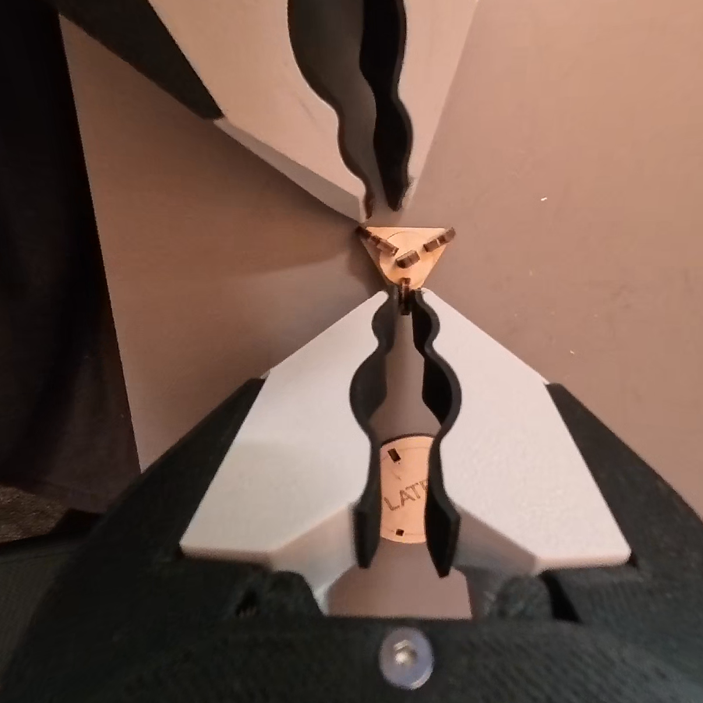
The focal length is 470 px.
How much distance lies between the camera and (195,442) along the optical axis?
85 mm

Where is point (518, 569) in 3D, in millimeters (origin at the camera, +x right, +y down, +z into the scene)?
(24, 30, 64)

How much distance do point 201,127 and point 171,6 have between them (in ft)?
0.244

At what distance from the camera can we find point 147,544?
7.0 cm

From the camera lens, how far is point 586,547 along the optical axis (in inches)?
2.45

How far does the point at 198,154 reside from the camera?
0.152 m

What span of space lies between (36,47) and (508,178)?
0.480ft

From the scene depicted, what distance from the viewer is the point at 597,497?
0.068 metres

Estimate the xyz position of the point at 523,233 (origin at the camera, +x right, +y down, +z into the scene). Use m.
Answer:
(0.062, -0.042, 0.156)

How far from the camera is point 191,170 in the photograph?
154 millimetres

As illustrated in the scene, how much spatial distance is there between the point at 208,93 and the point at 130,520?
0.247ft

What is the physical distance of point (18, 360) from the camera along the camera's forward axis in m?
0.192

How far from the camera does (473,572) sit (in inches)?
2.93

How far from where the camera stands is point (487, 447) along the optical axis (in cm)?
7.8

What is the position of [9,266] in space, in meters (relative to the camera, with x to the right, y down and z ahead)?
(-0.109, -0.029, 0.168)
